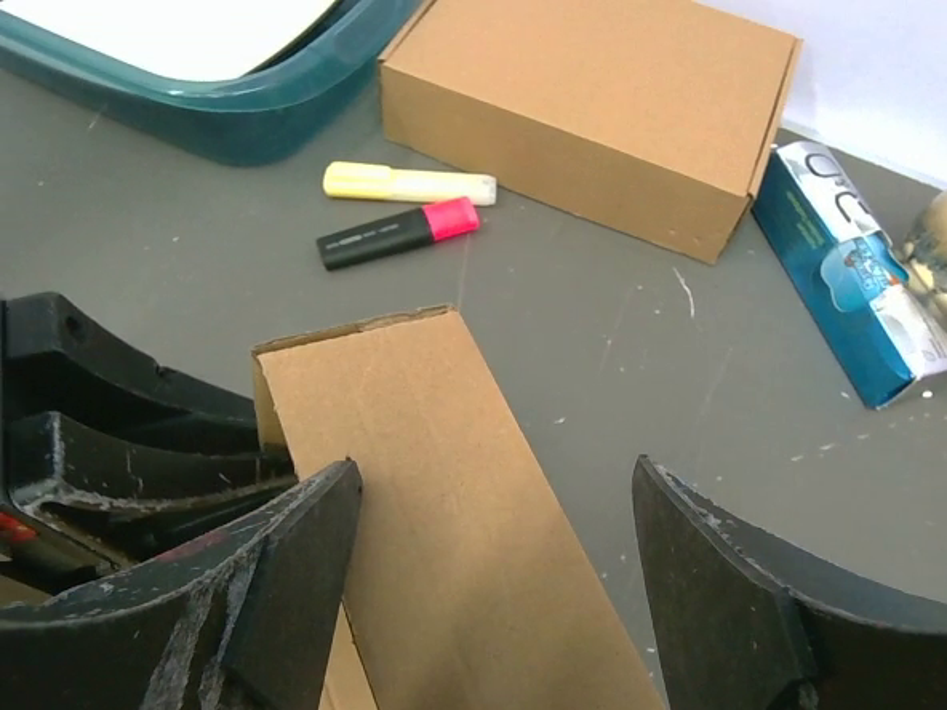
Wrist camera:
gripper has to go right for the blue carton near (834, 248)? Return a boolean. true
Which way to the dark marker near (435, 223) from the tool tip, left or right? left
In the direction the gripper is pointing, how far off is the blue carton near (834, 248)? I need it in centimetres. 25.4 cm
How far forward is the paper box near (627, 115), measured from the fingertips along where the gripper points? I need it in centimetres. 31.9 cm
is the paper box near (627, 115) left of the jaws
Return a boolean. false
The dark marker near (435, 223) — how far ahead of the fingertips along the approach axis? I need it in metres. 0.268 m
